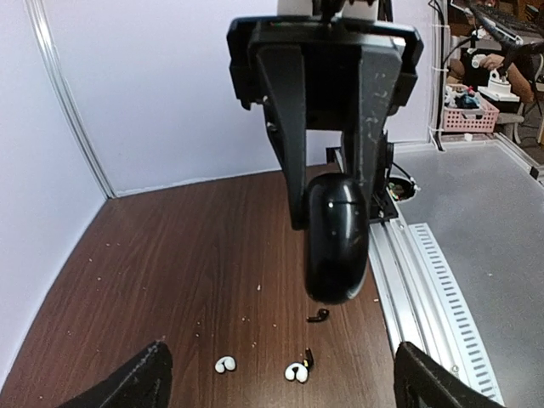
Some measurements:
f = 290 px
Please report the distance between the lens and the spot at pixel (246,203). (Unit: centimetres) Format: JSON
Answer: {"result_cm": 64.0}
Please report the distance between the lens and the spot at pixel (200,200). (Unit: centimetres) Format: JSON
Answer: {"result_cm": 68.6}
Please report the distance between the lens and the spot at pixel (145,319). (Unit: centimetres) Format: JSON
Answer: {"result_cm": 42.6}
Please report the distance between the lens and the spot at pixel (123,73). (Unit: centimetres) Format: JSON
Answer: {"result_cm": 62.1}
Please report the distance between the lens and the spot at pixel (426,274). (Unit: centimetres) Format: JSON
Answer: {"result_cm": 40.4}
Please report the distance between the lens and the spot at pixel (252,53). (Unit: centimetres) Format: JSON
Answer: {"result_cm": 11.9}
